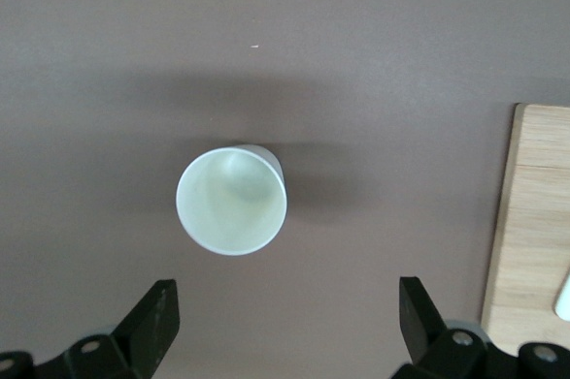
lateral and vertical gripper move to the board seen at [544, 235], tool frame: right: 22 cm and down: 4 cm
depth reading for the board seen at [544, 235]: 33 cm
